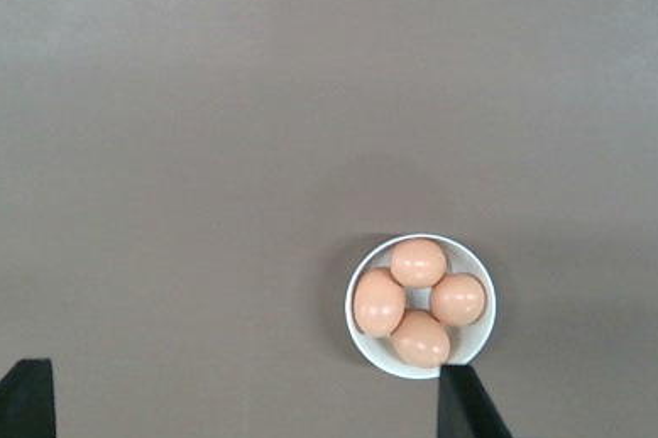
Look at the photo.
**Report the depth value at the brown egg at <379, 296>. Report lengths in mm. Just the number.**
518

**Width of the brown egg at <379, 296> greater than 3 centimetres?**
Yes.

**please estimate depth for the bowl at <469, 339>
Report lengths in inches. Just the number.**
20.9

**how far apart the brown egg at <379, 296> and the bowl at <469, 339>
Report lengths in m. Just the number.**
0.084

